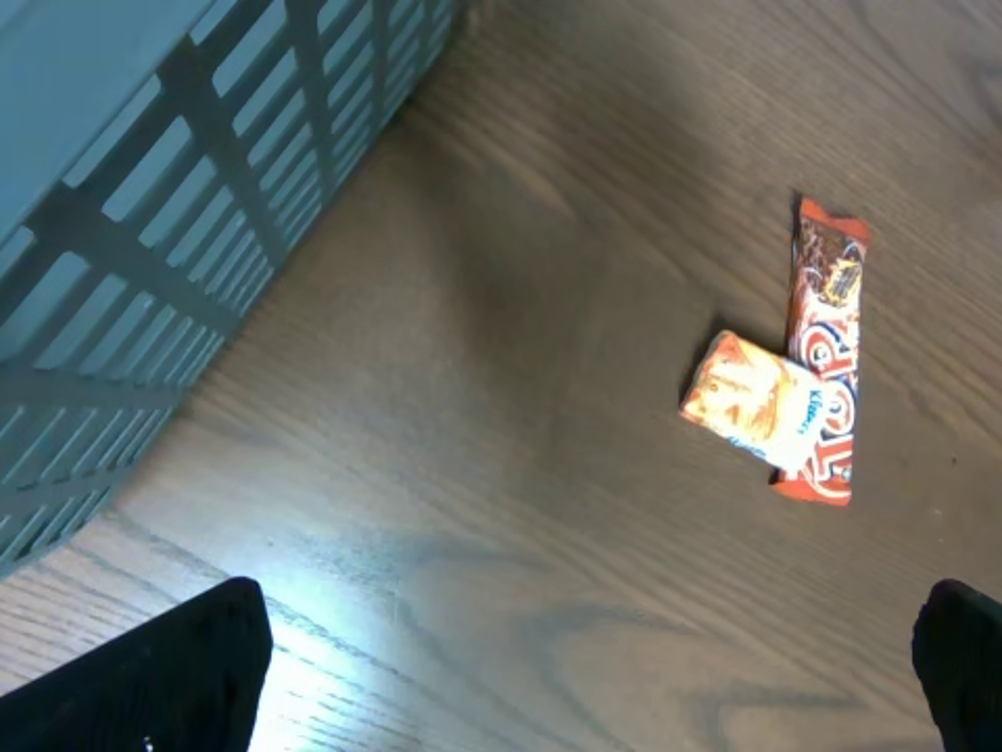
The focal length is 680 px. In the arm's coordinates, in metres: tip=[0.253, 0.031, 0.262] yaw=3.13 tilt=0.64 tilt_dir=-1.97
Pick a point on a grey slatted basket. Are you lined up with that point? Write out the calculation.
Grey slatted basket: at (67, 347)
Where the gripper would land if it went straight down: (442, 506)
Gap right in the picture ≈ -0.110 m
Gap up in the picture ≈ 0.050 m
Picture right, in the arm's axes = (cos(yaw), sin(yaw)) = (cos(3.13), sin(3.13)) = (-1.000, 0.012)
Picture up, in the arm's axes = (-sin(yaw), cos(yaw)) = (-0.012, -1.000)
Move = gap right * picture right + gap up * picture up = -0.110 * (-1.000, 0.012) + 0.050 * (-0.012, -1.000) = (0.109, -0.051) m
Target = tip + move = (0.253, 0.031) + (0.109, -0.051) = (0.362, -0.020) m
Distance to move = sqrt(0.109^2 + (-0.051)^2) = 0.120 m
Lined up (within 0.02 m)? 0.120 >= 0.02, so no
